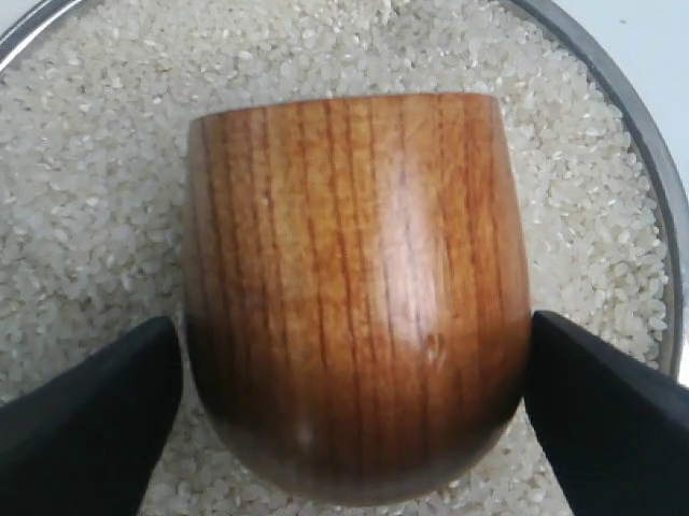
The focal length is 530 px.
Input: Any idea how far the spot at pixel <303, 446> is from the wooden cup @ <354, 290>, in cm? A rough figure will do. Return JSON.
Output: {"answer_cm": 3}
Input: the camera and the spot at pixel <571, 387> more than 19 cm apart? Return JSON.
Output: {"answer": false}
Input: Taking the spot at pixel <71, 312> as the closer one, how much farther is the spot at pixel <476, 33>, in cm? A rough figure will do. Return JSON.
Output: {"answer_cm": 3}
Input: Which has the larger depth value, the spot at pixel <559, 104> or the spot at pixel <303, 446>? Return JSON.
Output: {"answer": "spot at pixel <559, 104>"}
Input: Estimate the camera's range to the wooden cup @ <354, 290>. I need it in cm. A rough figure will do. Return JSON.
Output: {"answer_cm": 9}
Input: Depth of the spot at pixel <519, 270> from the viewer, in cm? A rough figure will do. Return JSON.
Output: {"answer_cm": 10}
